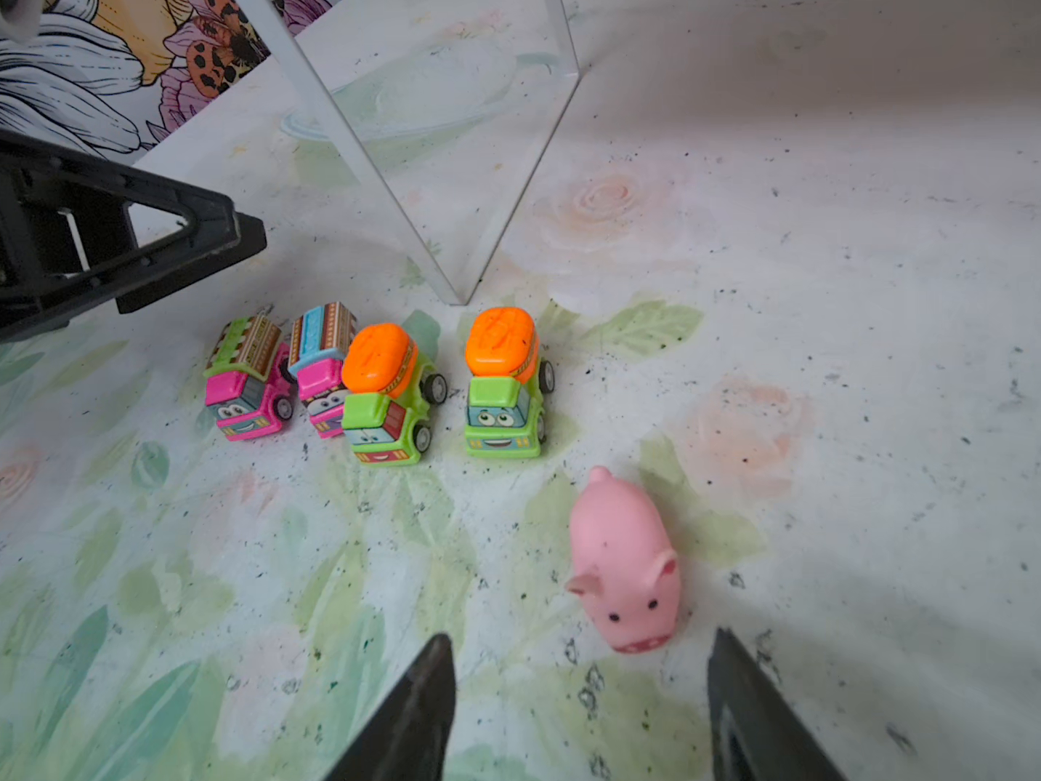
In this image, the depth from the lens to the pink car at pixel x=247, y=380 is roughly nine inches.
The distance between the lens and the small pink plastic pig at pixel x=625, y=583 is five inches.
